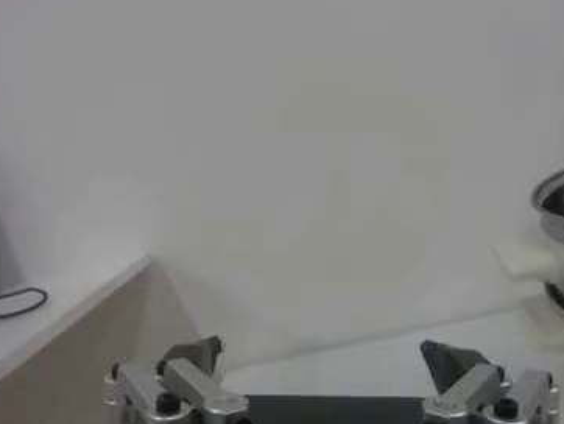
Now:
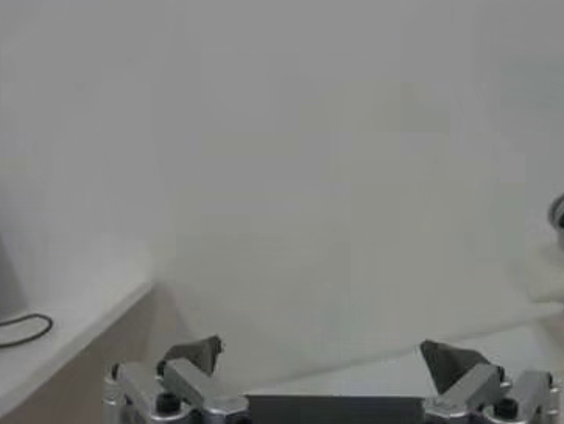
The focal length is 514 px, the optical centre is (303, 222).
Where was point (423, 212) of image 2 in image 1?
[414, 197]
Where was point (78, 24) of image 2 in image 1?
[77, 1]
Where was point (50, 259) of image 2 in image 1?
[47, 235]
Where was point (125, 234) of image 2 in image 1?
[121, 212]
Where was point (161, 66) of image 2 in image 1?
[159, 45]
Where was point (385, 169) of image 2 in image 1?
[379, 153]
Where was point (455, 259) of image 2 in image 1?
[446, 243]
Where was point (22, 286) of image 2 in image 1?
[19, 261]
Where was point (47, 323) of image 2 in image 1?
[42, 296]
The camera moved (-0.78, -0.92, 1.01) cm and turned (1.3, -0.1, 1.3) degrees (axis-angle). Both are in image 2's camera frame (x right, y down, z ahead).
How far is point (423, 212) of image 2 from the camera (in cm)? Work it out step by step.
In image 1: (414, 197)
Lens distortion: small
Without the rotation = (414, 197) rotated by (-1.3, 0.1, -1.3) degrees = (414, 206)
Parallax in x = 414 − 423 = -9 px, too small to triangulate
Estimated depth ≈ 69.3 cm
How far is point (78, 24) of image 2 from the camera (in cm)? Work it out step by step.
In image 1: (77, 1)
Lens distortion: small
Without the rotation = (77, 1) rotated by (-1.3, 0.1, -1.3) degrees = (75, 20)
Parallax in y = 20 − 24 = -4 px, too small to triangulate
Estimated depth ≈ 70.8 cm
